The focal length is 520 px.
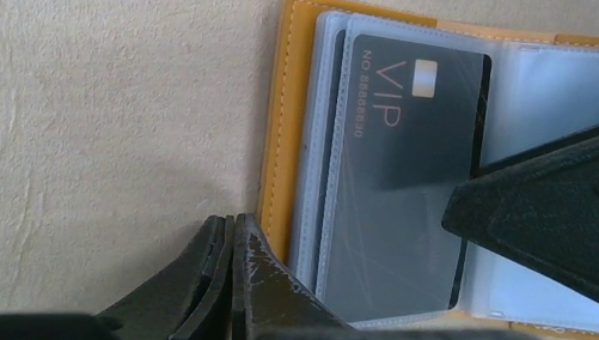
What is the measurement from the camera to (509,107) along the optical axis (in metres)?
0.17

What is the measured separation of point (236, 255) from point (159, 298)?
27mm

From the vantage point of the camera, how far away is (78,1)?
12.6 centimetres

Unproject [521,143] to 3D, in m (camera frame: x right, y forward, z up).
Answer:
(0.072, 0.174, 0.009)

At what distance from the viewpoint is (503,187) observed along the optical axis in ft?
0.44

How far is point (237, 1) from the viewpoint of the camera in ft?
0.47

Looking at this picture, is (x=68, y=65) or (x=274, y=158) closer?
(x=68, y=65)

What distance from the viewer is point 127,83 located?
135 millimetres

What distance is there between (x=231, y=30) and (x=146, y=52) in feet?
0.08

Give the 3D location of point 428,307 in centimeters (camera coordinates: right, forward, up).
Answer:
(4.1, 17.2, -4.4)

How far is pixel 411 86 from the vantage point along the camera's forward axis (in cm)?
15.5

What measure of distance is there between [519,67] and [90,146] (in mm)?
135

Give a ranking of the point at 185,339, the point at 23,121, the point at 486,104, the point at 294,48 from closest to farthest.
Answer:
the point at 185,339 → the point at 23,121 → the point at 294,48 → the point at 486,104

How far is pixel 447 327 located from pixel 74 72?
0.15 m

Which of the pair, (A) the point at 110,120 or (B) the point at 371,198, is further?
(B) the point at 371,198

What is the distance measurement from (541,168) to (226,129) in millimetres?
83

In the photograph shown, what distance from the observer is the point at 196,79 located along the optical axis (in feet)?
0.47

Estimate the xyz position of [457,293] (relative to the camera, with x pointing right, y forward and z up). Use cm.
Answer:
(5.2, 17.7, -4.1)

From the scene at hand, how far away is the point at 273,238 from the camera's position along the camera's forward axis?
0.499 feet

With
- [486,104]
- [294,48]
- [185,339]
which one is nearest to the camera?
[185,339]

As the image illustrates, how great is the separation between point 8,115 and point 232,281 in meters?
0.07

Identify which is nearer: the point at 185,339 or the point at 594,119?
the point at 185,339

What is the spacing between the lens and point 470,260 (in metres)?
0.18
